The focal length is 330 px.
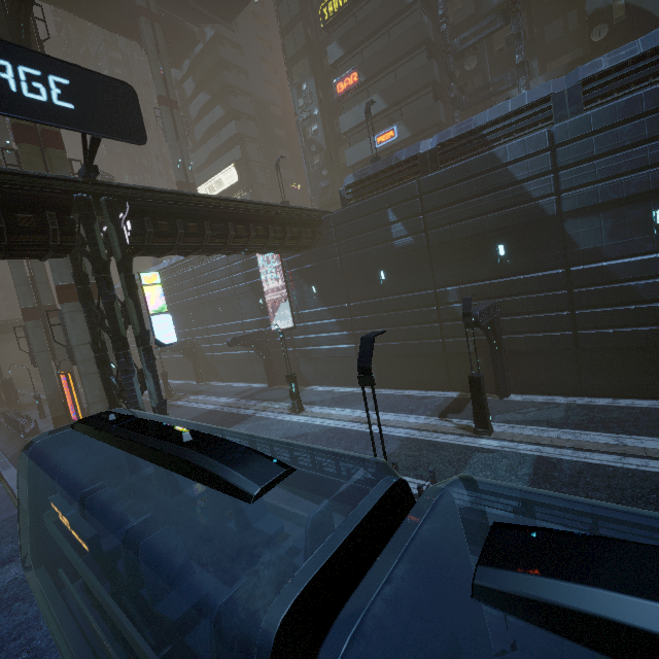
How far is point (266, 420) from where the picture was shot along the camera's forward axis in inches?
787

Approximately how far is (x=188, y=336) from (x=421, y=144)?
29377 millimetres

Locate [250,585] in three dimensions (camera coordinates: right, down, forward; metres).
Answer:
(-0.74, 2.39, 3.08)

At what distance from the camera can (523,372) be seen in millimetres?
16500

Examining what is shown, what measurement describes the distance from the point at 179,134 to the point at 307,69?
15602mm

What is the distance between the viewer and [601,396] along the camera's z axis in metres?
14.8

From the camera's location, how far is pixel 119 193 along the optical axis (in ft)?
42.1

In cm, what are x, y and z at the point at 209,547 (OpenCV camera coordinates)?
(-190, 344, 521)

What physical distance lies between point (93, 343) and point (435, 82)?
95.1ft

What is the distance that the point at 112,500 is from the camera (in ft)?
17.6

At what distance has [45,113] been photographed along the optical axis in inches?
368

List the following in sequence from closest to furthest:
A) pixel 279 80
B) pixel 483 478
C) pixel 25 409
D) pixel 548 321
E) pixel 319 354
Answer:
pixel 483 478, pixel 548 321, pixel 319 354, pixel 25 409, pixel 279 80

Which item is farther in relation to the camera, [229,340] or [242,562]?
[229,340]

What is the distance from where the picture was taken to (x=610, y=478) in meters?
9.59

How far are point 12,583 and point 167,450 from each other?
1383cm

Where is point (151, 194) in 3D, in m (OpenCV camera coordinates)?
(-7.28, -5.55, 13.50)

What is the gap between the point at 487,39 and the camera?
2597 centimetres

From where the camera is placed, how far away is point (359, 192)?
2041 cm

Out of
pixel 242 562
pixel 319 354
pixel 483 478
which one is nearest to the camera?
pixel 242 562

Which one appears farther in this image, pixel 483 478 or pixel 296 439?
pixel 296 439

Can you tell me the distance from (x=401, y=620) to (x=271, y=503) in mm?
3430

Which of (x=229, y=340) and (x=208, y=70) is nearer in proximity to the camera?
(x=229, y=340)

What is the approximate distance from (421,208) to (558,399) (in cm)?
1165
